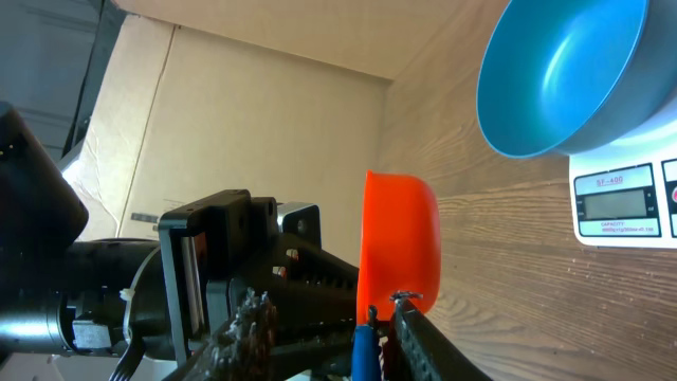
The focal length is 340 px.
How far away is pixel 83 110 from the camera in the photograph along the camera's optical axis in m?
2.137

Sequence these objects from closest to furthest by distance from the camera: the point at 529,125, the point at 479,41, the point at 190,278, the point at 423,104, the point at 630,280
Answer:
1. the point at 190,278
2. the point at 630,280
3. the point at 529,125
4. the point at 479,41
5. the point at 423,104

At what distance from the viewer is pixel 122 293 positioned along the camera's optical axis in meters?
0.147

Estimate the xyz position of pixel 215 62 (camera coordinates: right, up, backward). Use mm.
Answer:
(-337, 352, -959)

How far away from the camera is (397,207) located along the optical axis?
137mm

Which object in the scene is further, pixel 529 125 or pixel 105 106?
pixel 105 106

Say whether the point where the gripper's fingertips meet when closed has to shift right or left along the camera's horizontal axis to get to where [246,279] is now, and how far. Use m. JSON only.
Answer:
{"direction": "left", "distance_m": 0.034}

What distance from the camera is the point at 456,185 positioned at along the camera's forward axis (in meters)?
0.570

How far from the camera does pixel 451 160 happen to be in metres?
0.604

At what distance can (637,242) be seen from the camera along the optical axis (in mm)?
265

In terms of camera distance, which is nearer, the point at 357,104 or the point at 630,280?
the point at 630,280

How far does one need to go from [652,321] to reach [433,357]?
308mm

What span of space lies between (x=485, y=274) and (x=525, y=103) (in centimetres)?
23.4

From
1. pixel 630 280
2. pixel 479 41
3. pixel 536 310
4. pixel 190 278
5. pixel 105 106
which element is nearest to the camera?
pixel 190 278

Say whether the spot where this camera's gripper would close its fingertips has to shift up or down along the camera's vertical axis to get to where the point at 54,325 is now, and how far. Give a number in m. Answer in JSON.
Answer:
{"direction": "down", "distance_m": 0.026}

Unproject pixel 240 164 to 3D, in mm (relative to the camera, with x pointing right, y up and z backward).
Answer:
(-258, 66, -937)

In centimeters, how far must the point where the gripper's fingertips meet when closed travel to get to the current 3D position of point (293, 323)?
5.0

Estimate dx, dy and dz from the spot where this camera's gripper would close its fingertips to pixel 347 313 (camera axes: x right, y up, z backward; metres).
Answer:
(0.005, -0.017, -0.048)

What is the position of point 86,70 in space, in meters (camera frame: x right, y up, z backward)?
(-1.608, 0.763, -2.196)

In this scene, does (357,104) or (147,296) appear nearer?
(147,296)

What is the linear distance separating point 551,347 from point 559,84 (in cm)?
26.2

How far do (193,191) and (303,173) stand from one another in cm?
29.6

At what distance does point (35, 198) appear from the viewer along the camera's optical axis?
0.452ft

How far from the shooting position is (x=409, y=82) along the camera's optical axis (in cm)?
86.7

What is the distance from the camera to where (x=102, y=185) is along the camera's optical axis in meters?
0.854

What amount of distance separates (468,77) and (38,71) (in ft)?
8.603

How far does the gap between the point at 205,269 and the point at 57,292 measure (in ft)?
0.236
